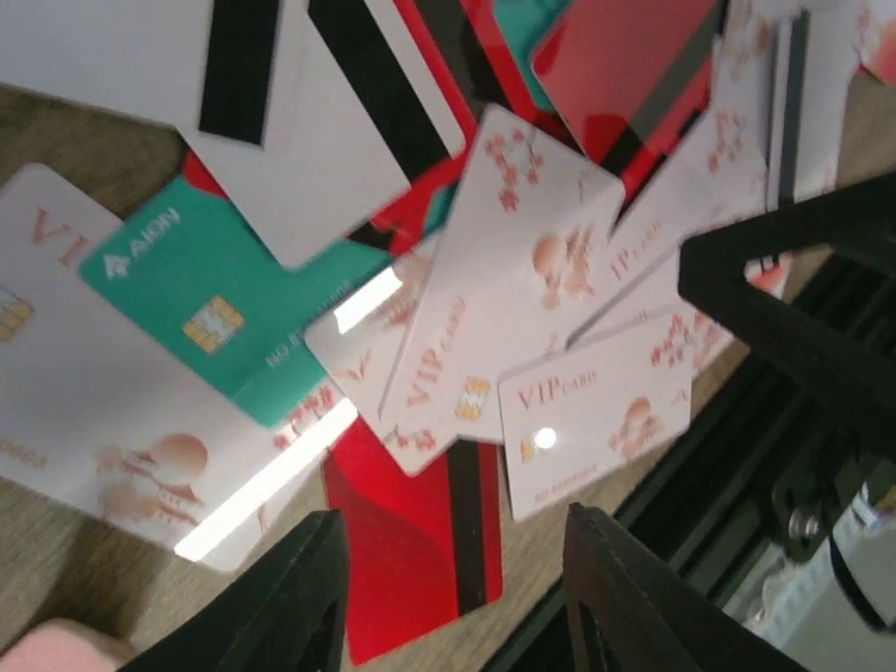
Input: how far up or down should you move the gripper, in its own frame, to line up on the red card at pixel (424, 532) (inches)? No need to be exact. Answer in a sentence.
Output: The gripper's vertical error to the red card at pixel (424, 532), expressed in its own frame, is 2 inches down.
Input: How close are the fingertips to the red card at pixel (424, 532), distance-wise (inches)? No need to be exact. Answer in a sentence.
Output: Distance from the claw tips to the red card at pixel (424, 532) is estimated at 3 inches.
